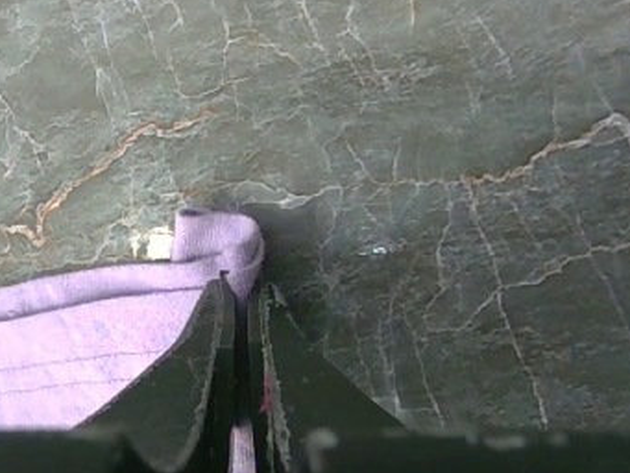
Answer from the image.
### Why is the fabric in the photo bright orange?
It isn't orange; it's light purple.

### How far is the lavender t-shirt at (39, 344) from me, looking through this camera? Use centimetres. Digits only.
18.5

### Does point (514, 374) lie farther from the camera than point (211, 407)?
Yes

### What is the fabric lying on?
The fabric is lying on a dark, stone-like surface with pale and brownish veins.

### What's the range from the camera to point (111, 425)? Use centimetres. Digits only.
7.8

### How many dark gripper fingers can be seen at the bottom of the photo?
Two

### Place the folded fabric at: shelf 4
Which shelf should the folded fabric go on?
Shelf 4

